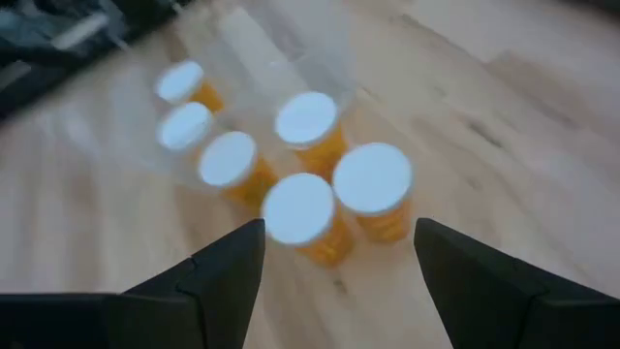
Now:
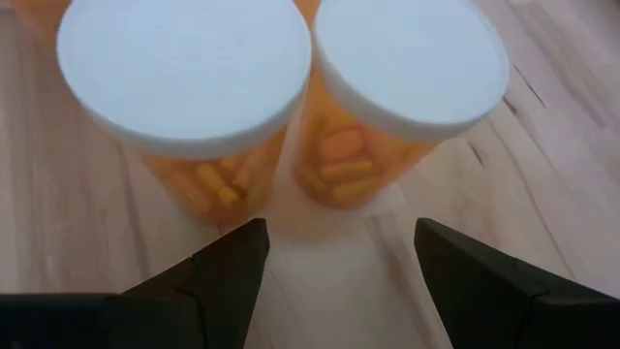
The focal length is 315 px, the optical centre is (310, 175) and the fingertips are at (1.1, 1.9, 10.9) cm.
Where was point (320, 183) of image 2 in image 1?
[374, 235]
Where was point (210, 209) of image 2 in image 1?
[326, 260]
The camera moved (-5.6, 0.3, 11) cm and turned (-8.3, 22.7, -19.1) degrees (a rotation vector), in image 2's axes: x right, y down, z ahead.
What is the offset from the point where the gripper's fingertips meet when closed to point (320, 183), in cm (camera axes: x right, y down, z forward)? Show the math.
Same point in image 1: (374, 235)
Lens distortion: small
With the camera's turn undone = (374, 235) rotated by (8.3, -22.7, 19.1) degrees = (234, 186)
Parallax in x = 234 - 320 = -86 px
Pixels from centre = 234 - 310 = -76 px
Depth = (focal length * move right - pixels from centre * move ahead) / parallax = (315 * (-5.6) - (-76) * 11) / (-86) = (-1764 - (-836)) / (-86) = -928 / (-86) = 10.8 cm
Right of the camera = (x - centre x) * depth / focal length = (320 - 310) * 10.8 / 315 = 0.3 cm
Down from the camera = (y - centre y) * depth / focal length = (183 - 175) * 10.8 / 315 = 0.3 cm
Offset = (right, down, depth) - fingertips = (0.3, 0.3, 10.8) - (1.1, 1.9, 10.9) = (-0.8, -1.6, -0.1) cm
Would closing now pinch that exact spot? maybe
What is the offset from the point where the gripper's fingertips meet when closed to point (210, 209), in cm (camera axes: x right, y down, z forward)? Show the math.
Same point in image 1: (326, 260)
Lens distortion: small
With the camera's turn undone = (326, 260) rotated by (8.3, -22.7, 19.1) degrees = (177, 196)
Parallax in x = 177 - 210 = -33 px
Pixels from centre = 177 - 310 = -133 px
Depth = (focal length * move right - pixels from centre * move ahead) / parallax = (315 * (-5.6) - (-133) * 11) / (-33) = (-1764 - (-1463)) / (-33) = -301 / (-33) = 9.1 cm
Right of the camera = (x - centre x) * depth / focal length = (210 - 310) * 9.1 / 315 = -2.9 cm
Down from the camera = (y - centre y) * depth / focal length = (209 - 175) * 9.1 / 315 = 1.0 cm
Offset = (right, down, depth) - fingertips = (-2.9, 1.0, 9.1) - (1.1, 1.9, 10.9) = (-4.0, -0.9, -1.8) cm
Would closing now pinch that exact spot? maybe
